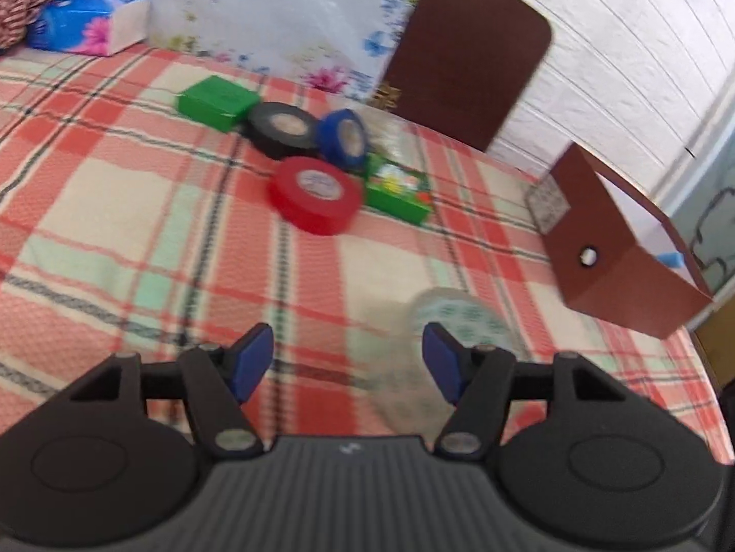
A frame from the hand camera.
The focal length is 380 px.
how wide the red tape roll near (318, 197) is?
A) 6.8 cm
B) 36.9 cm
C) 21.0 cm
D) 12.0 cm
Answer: A)
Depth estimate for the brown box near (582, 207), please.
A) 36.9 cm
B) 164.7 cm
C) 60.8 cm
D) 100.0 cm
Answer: A)
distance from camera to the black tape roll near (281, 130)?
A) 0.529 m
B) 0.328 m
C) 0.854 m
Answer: B)
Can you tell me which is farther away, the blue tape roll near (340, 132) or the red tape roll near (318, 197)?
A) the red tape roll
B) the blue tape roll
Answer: B)
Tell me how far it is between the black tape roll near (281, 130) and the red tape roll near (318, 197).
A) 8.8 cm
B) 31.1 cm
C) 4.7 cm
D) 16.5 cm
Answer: A)
